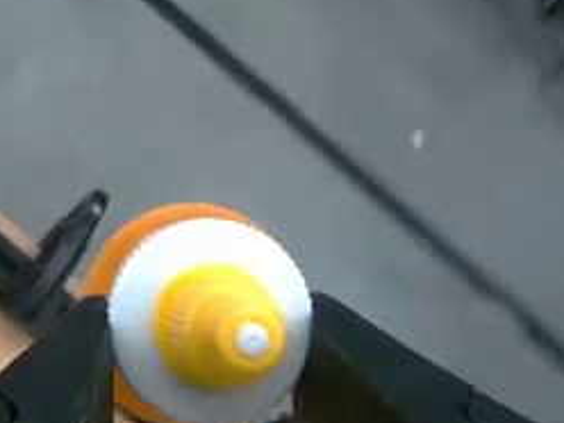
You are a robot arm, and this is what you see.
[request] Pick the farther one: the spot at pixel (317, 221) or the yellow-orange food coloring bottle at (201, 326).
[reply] The spot at pixel (317, 221)
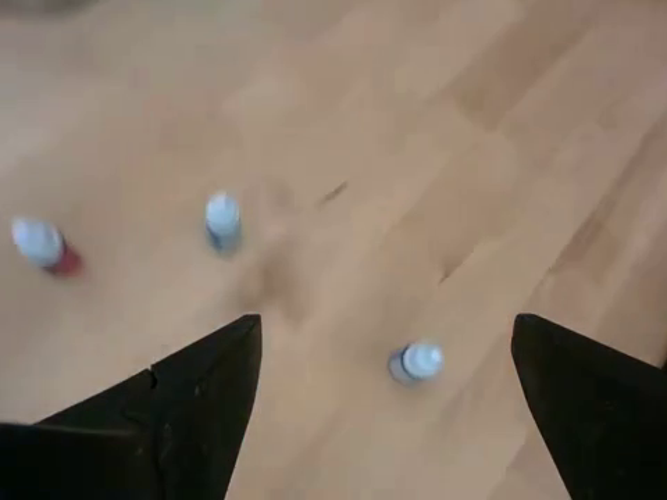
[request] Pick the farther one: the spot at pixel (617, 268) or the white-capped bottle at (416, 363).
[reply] The spot at pixel (617, 268)
